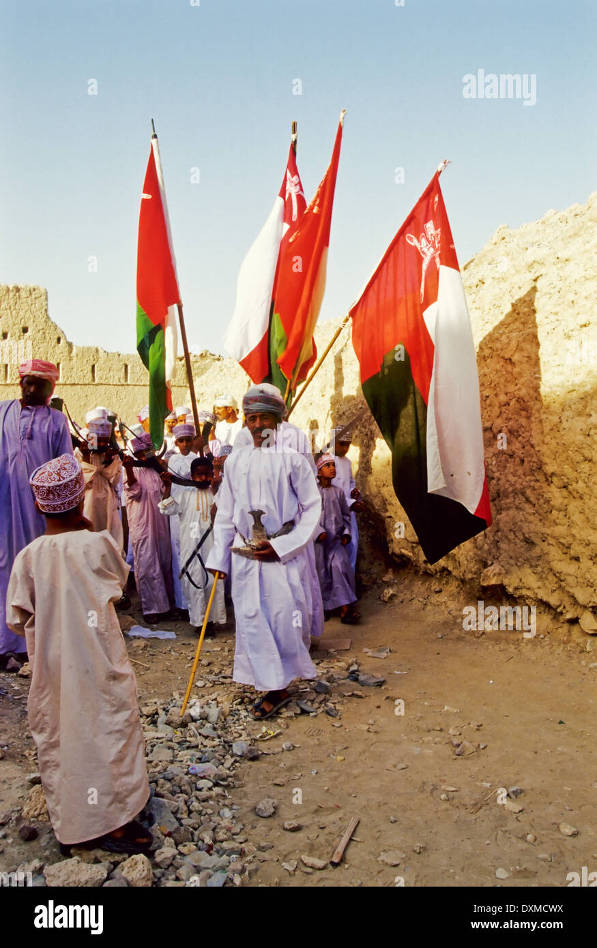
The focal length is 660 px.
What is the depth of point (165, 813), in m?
2.812
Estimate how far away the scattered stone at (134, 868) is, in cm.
237.7
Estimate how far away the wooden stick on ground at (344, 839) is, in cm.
278.5
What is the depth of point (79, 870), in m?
2.295
